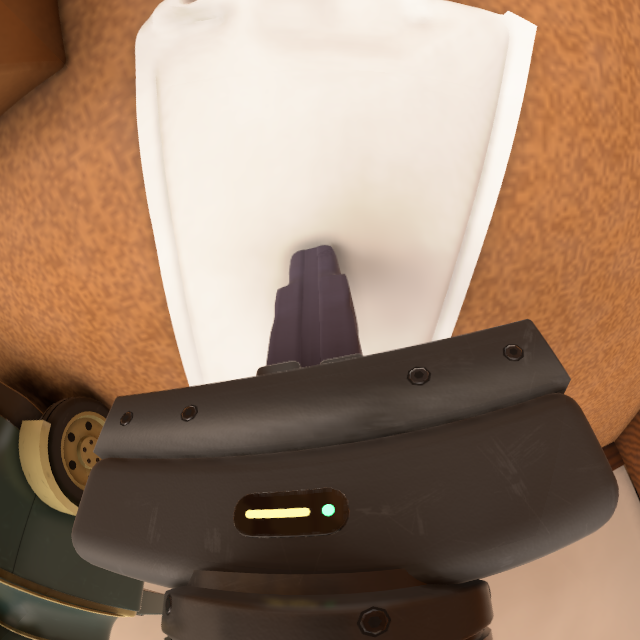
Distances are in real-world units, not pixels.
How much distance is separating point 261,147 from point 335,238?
5.5cm

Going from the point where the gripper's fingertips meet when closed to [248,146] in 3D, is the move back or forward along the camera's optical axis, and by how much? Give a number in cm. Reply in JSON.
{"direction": "back", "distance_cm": 2.8}

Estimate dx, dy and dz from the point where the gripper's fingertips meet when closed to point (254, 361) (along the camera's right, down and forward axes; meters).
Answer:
(-0.042, 0.054, 0.060)

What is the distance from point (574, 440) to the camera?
0.125ft

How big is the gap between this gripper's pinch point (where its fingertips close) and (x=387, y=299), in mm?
51

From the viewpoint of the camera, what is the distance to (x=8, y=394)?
22.9 centimetres

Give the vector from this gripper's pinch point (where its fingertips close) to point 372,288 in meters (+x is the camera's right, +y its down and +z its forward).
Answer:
(0.030, 0.009, 0.021)

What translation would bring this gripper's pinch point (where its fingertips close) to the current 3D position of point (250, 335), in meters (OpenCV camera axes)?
(-0.041, 0.036, 0.045)

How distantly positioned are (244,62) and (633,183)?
11.97 inches

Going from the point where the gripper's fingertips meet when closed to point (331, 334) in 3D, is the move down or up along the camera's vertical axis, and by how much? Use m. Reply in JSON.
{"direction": "down", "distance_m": 0.030}

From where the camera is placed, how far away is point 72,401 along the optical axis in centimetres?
26.5

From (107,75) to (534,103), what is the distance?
265 mm

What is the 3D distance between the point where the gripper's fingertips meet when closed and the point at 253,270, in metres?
0.036

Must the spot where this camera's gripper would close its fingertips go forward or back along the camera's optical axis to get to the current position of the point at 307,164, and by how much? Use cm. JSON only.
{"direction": "back", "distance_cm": 2.5}

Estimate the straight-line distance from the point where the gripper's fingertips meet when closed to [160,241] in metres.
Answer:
0.101

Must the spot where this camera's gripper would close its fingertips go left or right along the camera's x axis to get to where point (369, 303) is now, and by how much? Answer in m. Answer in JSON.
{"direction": "right", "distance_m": 0.030}

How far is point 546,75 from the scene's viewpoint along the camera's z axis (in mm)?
123

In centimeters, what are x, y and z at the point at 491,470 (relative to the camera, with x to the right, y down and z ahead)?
(2.6, 2.3, 4.0)

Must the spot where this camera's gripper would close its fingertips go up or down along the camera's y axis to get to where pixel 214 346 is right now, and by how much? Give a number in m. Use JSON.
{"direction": "down", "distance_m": 0.044}

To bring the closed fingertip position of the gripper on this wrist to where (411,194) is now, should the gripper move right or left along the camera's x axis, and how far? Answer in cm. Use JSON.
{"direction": "right", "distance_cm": 4.5}
